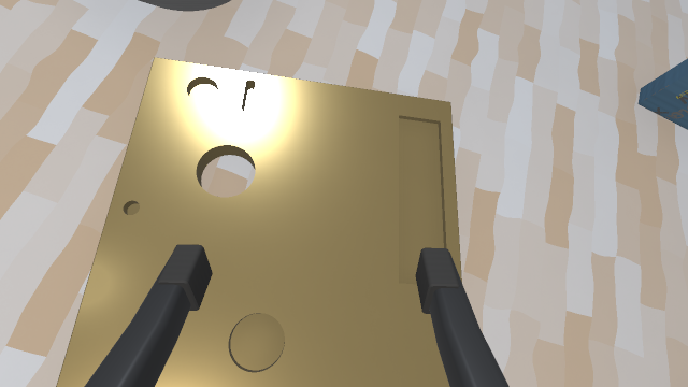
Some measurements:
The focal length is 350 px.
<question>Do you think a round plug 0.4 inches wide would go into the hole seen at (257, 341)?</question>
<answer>Yes.</answer>
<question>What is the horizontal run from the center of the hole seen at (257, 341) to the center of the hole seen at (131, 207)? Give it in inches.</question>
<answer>Around 3.2 inches.</answer>
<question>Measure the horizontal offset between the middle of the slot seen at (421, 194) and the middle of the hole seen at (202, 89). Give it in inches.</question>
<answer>Around 5.0 inches.</answer>
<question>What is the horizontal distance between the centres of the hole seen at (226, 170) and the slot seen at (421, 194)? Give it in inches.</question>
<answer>Around 3.9 inches.</answer>
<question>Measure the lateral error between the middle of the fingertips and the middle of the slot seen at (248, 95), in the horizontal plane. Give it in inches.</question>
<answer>Around 3.9 inches.</answer>
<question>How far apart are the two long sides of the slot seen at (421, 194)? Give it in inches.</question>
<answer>Around 1.0 inches.</answer>
